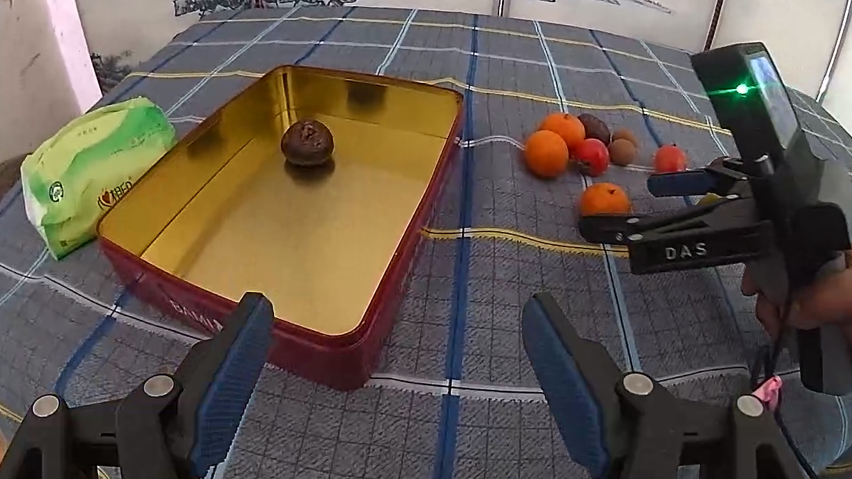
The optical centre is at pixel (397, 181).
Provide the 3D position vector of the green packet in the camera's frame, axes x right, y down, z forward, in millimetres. -218, -18, 246
